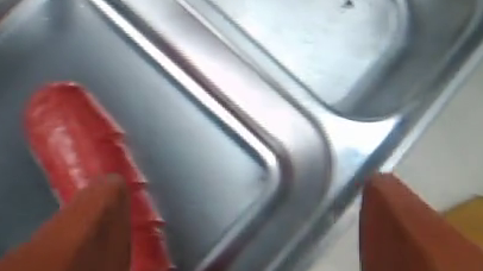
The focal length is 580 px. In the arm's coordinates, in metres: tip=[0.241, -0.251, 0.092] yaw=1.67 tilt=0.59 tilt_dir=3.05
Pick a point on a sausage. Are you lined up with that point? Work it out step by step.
Sausage: at (67, 137)
Where the gripper would land: (208, 208)
Offset right in the picture ≈ -0.050 m
Offset up in the picture ≈ 0.024 m
Picture right, in the arm's axes = (cos(yaw), sin(yaw)) = (cos(1.67), sin(1.67)) = (-0.099, 0.995)
Picture up, in the arm's axes = (-sin(yaw), cos(yaw)) = (-0.995, -0.099)
Move = offset right × picture right + offset up × picture up = -0.050 × (-0.099, 0.995) + 0.024 × (-0.995, -0.099) = (-0.019, -0.052) m
Target = tip + move = (0.241, -0.251) + (-0.019, -0.052) = (0.222, -0.303) m
Length of the move = √((-0.019)² + (-0.052)²) = 0.055 m
Lined up (within 0.02 m)? 0.055 ≥ 0.02, so no
